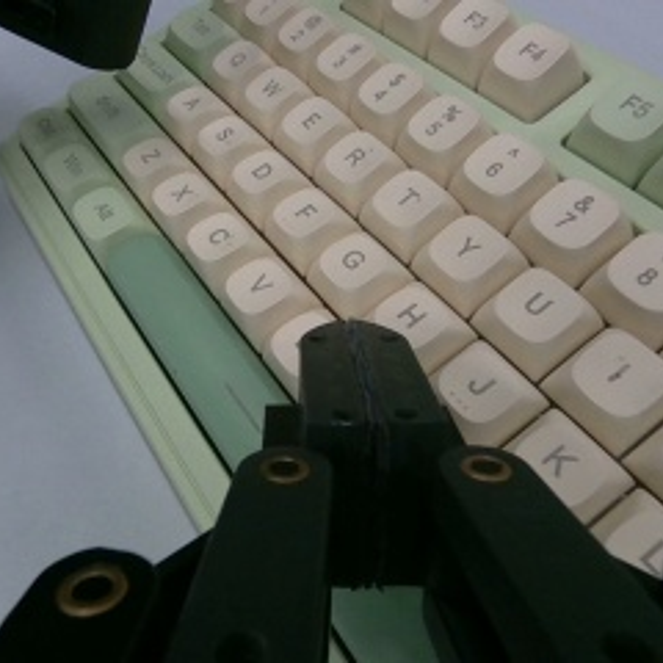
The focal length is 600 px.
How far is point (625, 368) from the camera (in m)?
0.104
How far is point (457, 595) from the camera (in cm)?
6.2
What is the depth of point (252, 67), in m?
0.172
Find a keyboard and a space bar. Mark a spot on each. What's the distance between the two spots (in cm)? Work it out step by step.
Keyboard: pixel (404, 164), depth ≈ 14.1 cm
Space bar: pixel (227, 388), depth ≈ 12.3 cm
Offset in the image plane ≈ 6.4 cm
Depth offset = 14.1 - 12.3 = 1.8 cm
Distance = sqrt(offset in the image plane^2 + depth offset^2) = sqrt(6.4^2 + 1.8^2) = 6.6 cm
